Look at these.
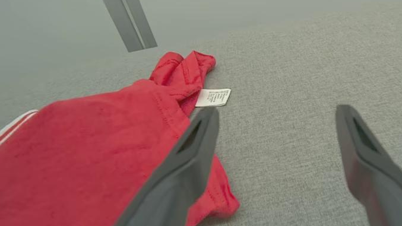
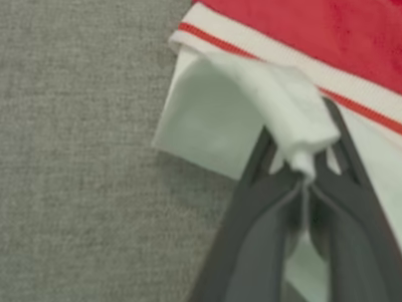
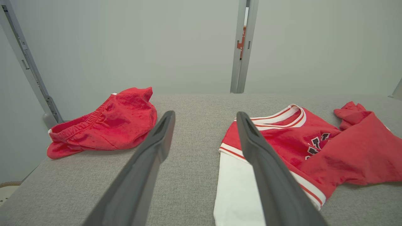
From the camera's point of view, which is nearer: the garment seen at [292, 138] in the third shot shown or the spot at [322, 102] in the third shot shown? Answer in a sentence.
The garment seen at [292, 138] in the third shot shown is nearer.

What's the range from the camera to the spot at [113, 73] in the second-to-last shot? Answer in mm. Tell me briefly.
Depth: 159 mm.

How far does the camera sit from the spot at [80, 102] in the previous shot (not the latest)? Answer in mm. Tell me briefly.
Close to 154 mm.

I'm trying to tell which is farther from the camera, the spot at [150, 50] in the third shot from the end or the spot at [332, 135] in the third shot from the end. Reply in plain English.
Probably the spot at [150, 50] in the third shot from the end.

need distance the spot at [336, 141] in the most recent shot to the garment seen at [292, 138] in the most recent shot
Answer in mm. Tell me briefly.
Looks like 60 mm.

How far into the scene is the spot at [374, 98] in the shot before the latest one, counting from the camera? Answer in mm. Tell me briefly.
Depth: 145 mm.

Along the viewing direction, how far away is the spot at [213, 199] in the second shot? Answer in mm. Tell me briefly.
140 mm, roughly.

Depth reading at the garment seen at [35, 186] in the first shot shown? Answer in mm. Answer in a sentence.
The depth is 220 mm.

